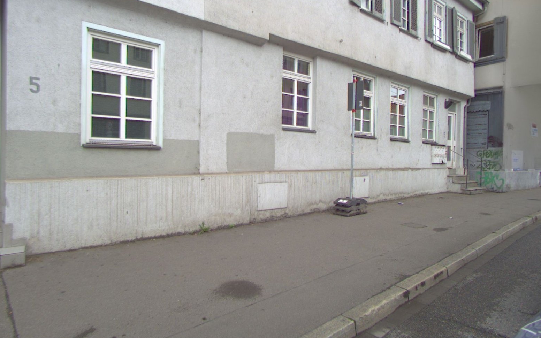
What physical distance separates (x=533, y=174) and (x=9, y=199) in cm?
1734

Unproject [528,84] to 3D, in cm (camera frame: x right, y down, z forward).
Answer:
(1026, -325, 1420)

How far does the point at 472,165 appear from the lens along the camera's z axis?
48.2ft

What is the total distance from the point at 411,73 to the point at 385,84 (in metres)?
1.09

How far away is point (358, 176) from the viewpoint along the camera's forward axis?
29.6ft

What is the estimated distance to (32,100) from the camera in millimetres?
4325

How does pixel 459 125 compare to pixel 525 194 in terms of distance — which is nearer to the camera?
pixel 525 194

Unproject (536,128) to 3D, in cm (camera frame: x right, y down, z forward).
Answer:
(1097, -163, 1477)

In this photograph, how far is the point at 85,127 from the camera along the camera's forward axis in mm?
4770

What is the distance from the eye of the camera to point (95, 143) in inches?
192

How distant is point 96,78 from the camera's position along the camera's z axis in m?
4.86

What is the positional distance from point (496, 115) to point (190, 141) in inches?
513

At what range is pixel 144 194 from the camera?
5.17 meters

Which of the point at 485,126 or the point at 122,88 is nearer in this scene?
the point at 122,88

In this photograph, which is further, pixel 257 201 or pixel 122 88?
pixel 257 201

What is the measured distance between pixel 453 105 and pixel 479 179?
2.91 metres

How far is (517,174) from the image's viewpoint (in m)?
13.9

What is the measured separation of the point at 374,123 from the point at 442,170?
171 inches

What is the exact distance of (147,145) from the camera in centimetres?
533

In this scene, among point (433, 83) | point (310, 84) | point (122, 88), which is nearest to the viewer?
point (122, 88)

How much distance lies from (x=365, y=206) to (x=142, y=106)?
209 inches

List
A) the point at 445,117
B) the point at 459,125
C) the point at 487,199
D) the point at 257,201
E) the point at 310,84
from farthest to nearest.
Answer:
the point at 459,125 → the point at 445,117 → the point at 487,199 → the point at 310,84 → the point at 257,201

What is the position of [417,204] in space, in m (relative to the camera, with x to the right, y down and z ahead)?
(3.96, 0.91, 9.57)
